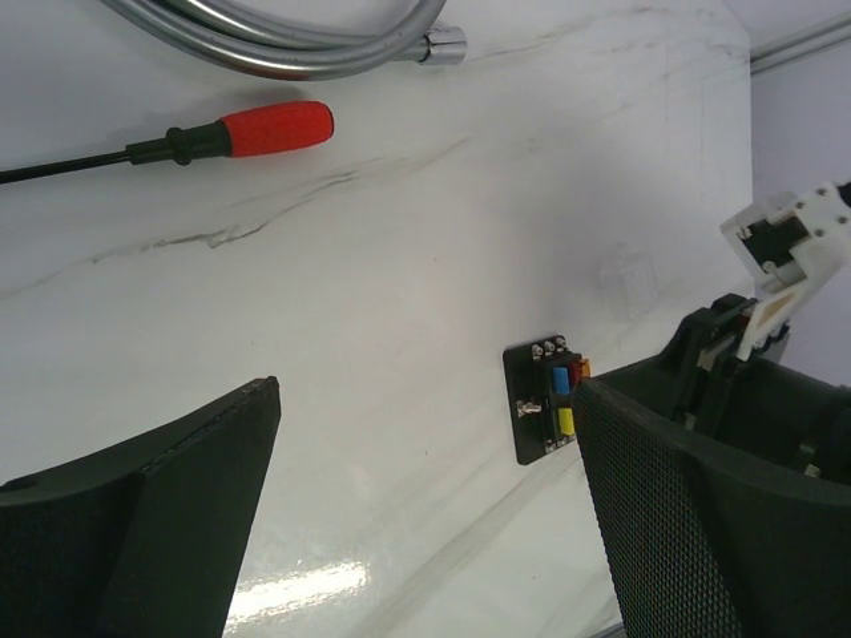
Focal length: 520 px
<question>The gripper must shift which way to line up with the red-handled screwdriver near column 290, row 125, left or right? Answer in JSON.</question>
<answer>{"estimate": "left"}</answer>
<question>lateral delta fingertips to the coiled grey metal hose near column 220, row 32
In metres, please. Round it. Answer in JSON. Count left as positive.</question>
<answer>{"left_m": 0.09}</answer>
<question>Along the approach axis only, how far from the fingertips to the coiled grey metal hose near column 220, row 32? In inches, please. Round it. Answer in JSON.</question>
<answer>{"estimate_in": 7}</answer>
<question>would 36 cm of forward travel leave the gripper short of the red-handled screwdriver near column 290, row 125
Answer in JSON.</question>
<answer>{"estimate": false}</answer>
